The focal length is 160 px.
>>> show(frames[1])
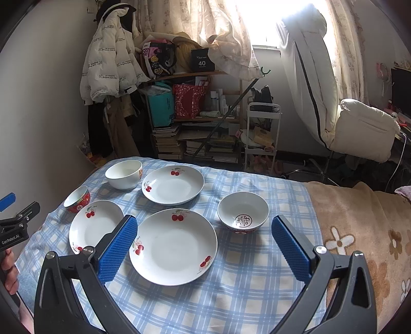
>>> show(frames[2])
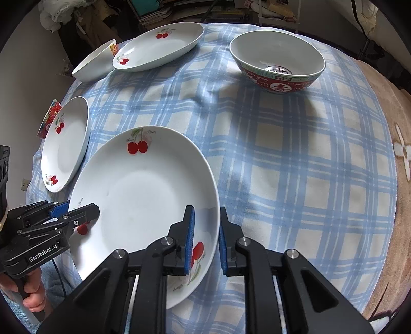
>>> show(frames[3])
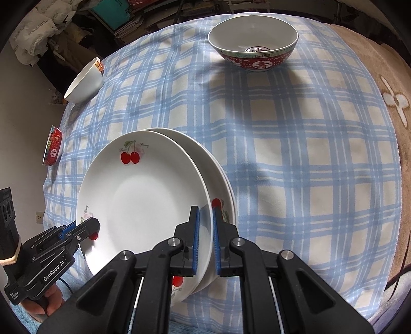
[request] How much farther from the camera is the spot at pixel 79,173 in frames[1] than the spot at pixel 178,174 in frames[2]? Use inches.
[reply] 37.0 in
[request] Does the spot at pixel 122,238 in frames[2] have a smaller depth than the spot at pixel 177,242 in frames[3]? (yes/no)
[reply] no
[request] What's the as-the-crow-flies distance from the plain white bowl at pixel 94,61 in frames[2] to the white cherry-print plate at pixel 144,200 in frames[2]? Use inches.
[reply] about 12.6 in
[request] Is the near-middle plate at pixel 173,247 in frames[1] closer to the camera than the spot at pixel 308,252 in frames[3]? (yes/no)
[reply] no
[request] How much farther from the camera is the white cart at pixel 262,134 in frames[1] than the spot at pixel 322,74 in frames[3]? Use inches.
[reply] 30.5 in
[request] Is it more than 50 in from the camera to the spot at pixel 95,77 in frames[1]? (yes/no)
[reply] no
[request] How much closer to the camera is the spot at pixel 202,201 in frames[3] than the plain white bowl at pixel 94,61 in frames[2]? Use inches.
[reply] 3.5 in
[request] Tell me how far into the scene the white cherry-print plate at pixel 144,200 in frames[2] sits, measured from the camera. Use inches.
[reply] about 6.0 in
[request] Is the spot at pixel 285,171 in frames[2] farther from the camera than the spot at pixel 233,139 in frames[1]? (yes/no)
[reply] no
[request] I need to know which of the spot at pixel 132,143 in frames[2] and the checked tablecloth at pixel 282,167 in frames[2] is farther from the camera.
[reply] the spot at pixel 132,143 in frames[2]
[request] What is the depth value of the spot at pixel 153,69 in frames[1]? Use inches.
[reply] about 35.3 in
